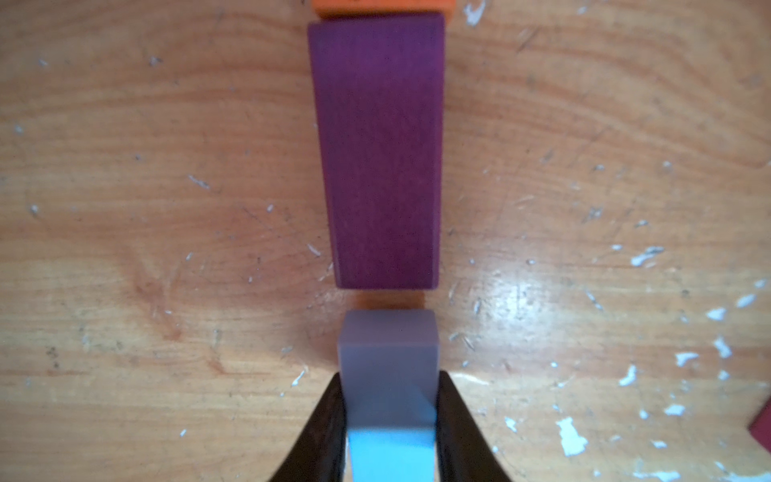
Query: State the lateral offset of the purple block at (394, 238) with respect to the gripper tips. Report lengths in mm.
Result: Right: 1 mm.
Query: Camera-to-purple block at (394, 238) range?
a. 15 mm
b. 42 mm
c. 25 mm
d. 69 mm
Result: d
